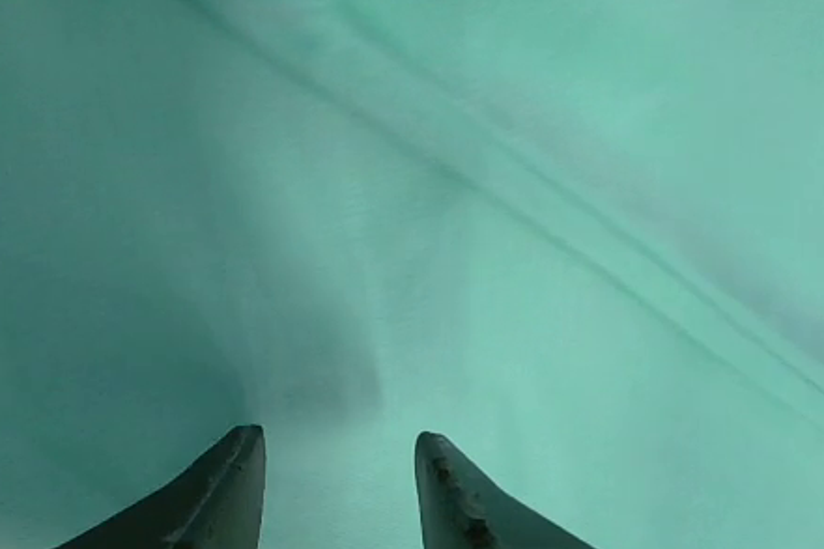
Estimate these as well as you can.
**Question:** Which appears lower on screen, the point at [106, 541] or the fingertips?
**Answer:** The point at [106, 541].

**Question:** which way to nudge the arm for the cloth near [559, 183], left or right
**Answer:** Right.

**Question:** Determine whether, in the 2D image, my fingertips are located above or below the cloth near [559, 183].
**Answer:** Below.

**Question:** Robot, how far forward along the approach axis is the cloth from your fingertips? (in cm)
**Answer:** 6.0 centimetres.

